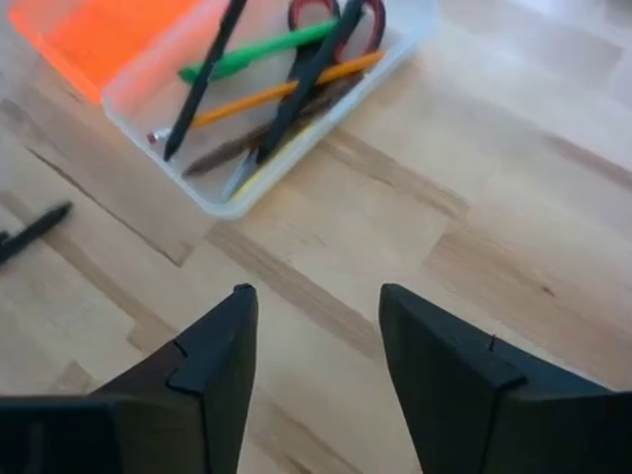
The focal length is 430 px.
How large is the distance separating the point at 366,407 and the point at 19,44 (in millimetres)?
402

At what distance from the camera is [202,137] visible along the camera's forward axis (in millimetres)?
308

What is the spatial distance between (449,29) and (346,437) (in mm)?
298

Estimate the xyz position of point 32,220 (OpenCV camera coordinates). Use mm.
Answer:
(-207, -12, 298)

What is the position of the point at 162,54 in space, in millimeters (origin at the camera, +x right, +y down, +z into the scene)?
(-112, -133, 305)

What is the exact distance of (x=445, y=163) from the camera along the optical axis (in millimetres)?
298

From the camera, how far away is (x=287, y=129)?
0.960ft

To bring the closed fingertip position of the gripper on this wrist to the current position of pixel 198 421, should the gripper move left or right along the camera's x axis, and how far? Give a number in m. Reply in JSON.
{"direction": "left", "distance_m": 0.018}

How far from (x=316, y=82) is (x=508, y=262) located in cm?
17.4

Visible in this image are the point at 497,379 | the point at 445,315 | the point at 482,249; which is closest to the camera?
the point at 497,379

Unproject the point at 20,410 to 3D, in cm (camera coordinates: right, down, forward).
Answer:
(-2.3, 1.4, 3.2)

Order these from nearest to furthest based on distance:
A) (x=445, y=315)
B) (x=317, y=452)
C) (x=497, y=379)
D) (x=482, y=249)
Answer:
(x=497, y=379) < (x=445, y=315) < (x=317, y=452) < (x=482, y=249)

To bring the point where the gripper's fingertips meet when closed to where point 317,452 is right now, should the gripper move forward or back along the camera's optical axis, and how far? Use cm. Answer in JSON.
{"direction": "forward", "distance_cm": 13.6}

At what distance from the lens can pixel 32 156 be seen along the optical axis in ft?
1.03

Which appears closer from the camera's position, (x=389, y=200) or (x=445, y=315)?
(x=445, y=315)

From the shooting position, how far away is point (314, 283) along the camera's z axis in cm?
27.6

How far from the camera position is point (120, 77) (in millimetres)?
289

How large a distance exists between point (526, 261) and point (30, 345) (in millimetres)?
325

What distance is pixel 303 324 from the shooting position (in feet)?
0.88

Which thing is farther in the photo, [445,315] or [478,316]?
[478,316]

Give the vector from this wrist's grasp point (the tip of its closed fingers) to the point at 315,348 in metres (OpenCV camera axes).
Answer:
(-0.004, 0.049, 0.154)

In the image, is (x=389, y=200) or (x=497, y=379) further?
(x=389, y=200)

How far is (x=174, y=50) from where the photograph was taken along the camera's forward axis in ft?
1.02

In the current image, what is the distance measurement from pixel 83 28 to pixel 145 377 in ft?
1.28

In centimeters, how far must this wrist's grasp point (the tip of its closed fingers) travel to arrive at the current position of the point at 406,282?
17.3

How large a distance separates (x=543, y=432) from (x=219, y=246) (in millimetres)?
252

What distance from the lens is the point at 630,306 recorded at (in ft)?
0.87
